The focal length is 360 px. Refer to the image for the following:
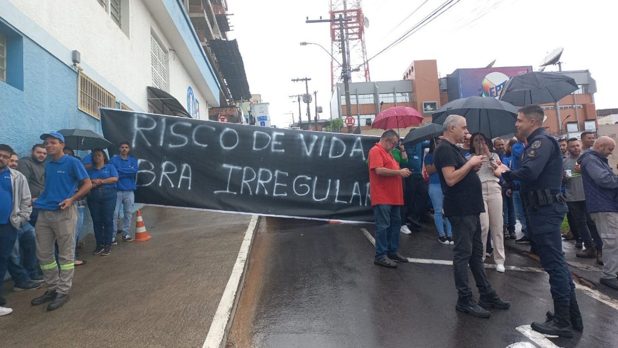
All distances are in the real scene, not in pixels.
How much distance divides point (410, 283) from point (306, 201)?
239 cm

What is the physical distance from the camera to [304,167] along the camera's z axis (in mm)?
6184

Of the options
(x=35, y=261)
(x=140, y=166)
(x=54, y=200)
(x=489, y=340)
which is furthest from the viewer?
(x=140, y=166)

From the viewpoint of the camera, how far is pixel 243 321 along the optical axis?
3438 mm

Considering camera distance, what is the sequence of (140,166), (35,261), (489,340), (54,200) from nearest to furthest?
(489,340), (54,200), (35,261), (140,166)

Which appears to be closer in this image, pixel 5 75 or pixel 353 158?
pixel 5 75

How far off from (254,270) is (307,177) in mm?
1949

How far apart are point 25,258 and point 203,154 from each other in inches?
103

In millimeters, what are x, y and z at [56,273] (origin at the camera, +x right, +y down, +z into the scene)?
(-2671, 1056, 3811)

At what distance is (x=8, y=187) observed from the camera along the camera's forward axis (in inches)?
143

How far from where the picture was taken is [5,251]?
11.9ft

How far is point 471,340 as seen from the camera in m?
2.98

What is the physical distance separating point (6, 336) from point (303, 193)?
407cm

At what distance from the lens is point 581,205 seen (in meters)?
5.52

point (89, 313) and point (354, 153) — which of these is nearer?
point (89, 313)

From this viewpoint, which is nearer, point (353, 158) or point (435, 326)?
point (435, 326)

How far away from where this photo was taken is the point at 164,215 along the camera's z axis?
346 inches

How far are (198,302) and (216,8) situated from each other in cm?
2944

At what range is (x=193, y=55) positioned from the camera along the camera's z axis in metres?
13.5

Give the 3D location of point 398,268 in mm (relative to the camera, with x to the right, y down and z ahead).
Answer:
(1189, 1252, 4801)

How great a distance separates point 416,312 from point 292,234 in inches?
140

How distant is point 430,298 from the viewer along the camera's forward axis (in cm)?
385

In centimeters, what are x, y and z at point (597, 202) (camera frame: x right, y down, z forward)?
(343, 34, 429)
